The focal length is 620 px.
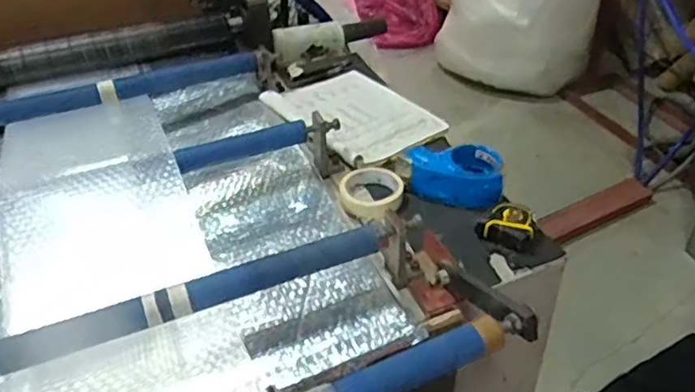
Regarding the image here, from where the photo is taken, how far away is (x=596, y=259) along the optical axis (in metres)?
1.877

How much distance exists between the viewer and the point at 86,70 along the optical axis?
1.152 metres

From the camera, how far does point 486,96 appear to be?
2.751 meters

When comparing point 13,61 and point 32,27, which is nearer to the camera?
point 13,61

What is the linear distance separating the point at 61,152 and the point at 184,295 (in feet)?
1.191

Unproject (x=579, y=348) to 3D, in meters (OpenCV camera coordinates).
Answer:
(0.590, 0.387, 1.564)

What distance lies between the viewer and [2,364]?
0.662m

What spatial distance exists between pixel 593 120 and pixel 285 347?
7.066 ft

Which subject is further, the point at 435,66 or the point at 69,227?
the point at 435,66

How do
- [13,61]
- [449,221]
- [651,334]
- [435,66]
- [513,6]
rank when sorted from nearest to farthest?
[449,221], [13,61], [651,334], [513,6], [435,66]

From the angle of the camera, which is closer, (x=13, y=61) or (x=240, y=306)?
(x=240, y=306)

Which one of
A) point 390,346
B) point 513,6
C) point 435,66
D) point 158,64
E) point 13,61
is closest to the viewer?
point 390,346

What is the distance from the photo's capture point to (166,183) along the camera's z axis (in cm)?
83.4

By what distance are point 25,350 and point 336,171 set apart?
51.8cm

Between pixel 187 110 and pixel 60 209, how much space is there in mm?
463

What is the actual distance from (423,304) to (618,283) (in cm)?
127.3

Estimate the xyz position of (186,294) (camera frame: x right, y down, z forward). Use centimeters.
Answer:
(-17.2, 10.6, 68.0)

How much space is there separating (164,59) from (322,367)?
30.51 inches

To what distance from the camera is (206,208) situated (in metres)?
0.932

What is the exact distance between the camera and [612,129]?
2461 mm

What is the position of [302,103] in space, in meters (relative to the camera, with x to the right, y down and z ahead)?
(-0.084, -0.174, 1.178)

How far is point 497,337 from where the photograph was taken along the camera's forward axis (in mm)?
607

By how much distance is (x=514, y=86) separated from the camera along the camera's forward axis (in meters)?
2.626
